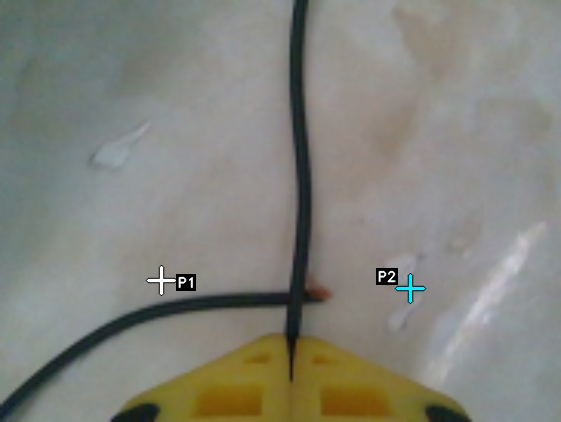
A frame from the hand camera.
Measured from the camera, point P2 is 4 in away.
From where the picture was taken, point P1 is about 4 in away.
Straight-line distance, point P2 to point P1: 2 in.
